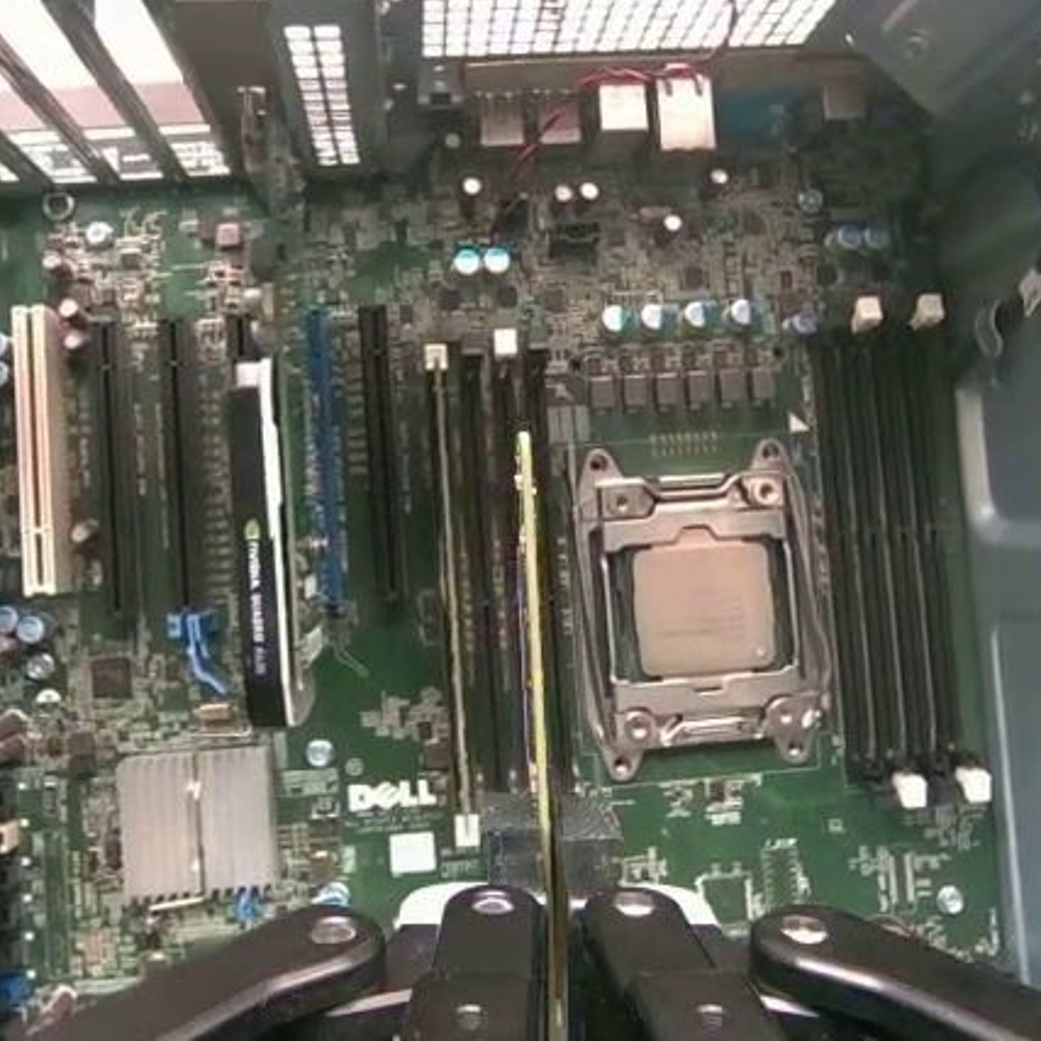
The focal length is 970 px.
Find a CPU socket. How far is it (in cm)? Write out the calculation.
Pixel: (700, 625)
Edge pixels: (691, 476), (711, 741)
Span in the image = sqrt((711 - 691)^2 + (741 - 476)^2) = 266 px
Actual span ≈ 8.2 cm
Distance = focal length * actual span / span in the image = 970 * 8.2 / 266 = 29.9 cm
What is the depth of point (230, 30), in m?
0.210
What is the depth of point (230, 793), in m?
0.284
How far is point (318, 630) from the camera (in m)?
0.259
